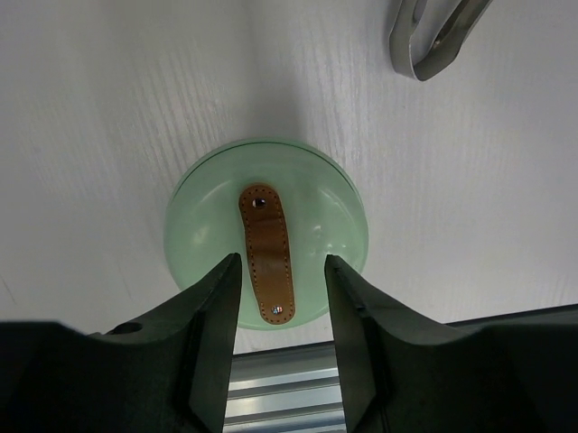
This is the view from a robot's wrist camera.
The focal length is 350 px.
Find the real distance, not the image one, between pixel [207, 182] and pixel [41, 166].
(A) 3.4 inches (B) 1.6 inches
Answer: A
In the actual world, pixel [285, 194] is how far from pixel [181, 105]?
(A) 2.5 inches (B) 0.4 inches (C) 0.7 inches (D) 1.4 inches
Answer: A
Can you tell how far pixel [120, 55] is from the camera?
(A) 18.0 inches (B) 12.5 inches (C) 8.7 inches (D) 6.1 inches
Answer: D
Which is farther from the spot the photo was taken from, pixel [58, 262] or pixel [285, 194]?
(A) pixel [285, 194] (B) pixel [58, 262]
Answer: B
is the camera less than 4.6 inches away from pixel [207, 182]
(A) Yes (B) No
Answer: B
